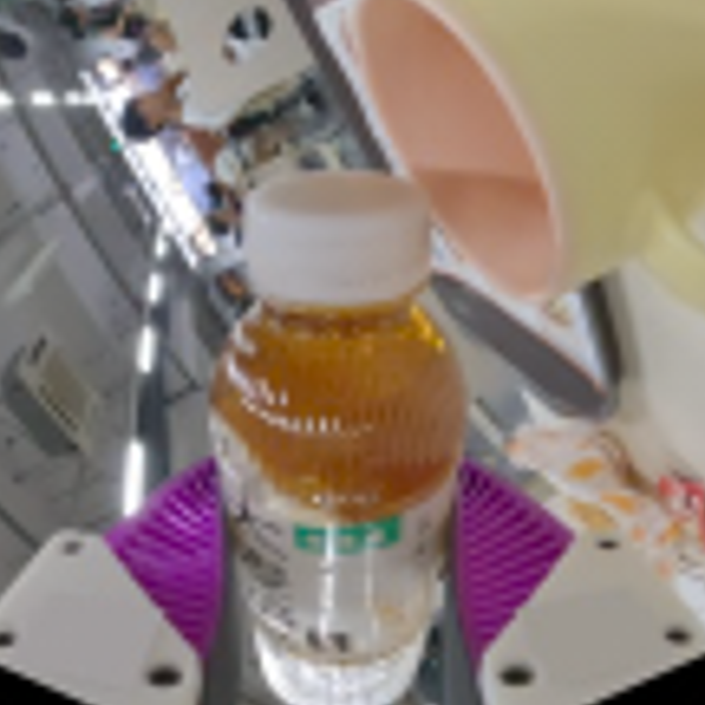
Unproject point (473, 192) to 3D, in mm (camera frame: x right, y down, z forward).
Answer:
(35, -45, 157)

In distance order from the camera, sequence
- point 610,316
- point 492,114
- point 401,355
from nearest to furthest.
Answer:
1. point 401,355
2. point 492,114
3. point 610,316

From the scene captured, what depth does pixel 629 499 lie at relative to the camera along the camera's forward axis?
0.347 m

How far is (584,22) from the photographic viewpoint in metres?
0.080

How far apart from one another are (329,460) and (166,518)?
1.64 inches

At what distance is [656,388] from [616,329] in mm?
41

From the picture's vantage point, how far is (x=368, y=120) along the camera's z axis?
46.2 centimetres

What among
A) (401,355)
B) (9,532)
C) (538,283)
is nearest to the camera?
(401,355)

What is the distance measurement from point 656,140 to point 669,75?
0.013 meters

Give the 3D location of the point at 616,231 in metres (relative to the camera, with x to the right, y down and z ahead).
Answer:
(0.049, -0.020, 0.096)

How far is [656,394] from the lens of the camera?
0.940ft

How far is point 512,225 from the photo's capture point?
152 mm

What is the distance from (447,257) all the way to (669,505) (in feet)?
0.947

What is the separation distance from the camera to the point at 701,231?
0.178 m

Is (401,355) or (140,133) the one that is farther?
(140,133)

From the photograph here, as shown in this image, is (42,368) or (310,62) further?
(42,368)

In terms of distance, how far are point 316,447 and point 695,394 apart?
228 mm

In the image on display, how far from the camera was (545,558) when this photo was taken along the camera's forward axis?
101 mm

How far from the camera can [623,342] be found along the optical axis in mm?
293

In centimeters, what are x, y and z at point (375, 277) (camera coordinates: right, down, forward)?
(0.4, -1.2, 9.4)

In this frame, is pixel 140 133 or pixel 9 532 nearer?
pixel 140 133

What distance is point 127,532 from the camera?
108mm

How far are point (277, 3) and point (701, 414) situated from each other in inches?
23.08
